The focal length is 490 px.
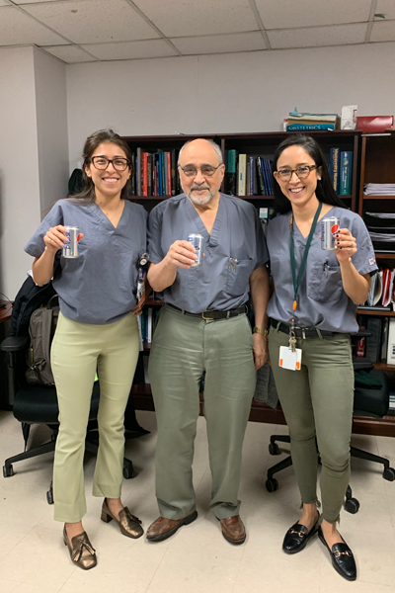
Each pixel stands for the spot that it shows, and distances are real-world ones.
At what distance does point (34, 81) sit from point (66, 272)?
2.16m

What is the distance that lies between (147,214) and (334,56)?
205 centimetres

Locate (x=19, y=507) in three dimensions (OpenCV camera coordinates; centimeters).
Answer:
(-82, 97, 225)

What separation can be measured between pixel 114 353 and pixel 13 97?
7.73ft

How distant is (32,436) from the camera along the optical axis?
2971mm

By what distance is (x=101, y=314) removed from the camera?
1.79m

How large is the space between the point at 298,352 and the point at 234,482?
64 cm

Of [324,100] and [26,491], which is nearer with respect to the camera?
[26,491]

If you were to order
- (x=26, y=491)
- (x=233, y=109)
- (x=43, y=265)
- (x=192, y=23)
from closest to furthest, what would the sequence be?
(x=43, y=265) < (x=26, y=491) < (x=192, y=23) < (x=233, y=109)

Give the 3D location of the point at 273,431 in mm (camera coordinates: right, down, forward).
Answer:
(476, 850, 3096)

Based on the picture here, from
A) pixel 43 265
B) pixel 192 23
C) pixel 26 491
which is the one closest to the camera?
pixel 43 265

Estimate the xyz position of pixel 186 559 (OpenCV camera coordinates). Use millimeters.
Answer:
(-44, 1024, 1911)

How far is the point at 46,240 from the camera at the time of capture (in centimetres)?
164

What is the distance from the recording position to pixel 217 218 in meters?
1.90

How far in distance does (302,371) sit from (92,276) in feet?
2.83

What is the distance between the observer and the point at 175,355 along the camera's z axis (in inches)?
75.5

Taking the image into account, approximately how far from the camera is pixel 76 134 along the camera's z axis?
3.74m

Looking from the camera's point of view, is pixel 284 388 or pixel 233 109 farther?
pixel 233 109

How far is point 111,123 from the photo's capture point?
3662mm

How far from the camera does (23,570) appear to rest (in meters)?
1.85

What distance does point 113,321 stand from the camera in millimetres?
1836

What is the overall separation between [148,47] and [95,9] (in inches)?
26.0

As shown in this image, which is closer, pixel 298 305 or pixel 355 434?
pixel 298 305
